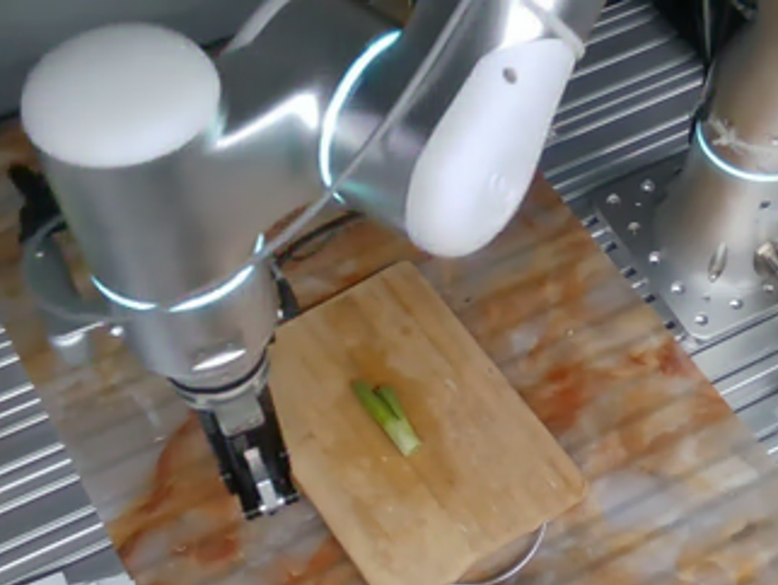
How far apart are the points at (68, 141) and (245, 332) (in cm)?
17.5
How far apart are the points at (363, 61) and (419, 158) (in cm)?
6.4
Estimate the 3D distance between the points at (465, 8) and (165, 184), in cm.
17.3
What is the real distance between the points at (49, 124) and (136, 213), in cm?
6.1
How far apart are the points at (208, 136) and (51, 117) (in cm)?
7.3
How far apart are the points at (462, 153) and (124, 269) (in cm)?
19.2
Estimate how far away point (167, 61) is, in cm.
50.9
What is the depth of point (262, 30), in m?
0.57
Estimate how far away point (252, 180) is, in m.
0.58
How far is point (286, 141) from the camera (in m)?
0.58
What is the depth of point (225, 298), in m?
0.64
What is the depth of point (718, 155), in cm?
108.5
